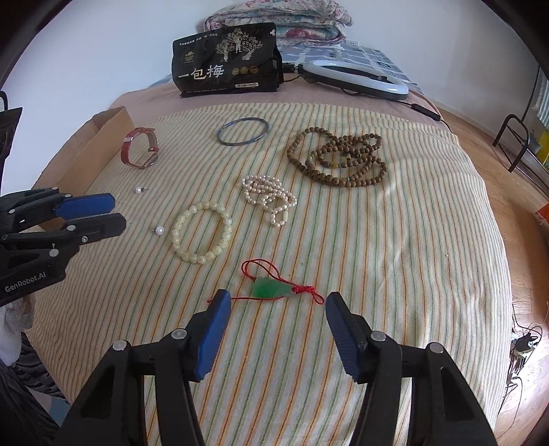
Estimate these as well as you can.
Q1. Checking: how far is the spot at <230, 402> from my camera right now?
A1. 11.0cm

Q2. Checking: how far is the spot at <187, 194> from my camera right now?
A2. 20.4cm

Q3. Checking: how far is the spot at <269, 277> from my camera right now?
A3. 15.7cm

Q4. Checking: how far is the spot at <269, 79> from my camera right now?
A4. 31.3cm

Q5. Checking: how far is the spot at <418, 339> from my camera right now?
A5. 11.7cm

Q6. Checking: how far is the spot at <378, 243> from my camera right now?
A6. 16.3cm

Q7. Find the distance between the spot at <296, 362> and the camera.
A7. 12.4cm

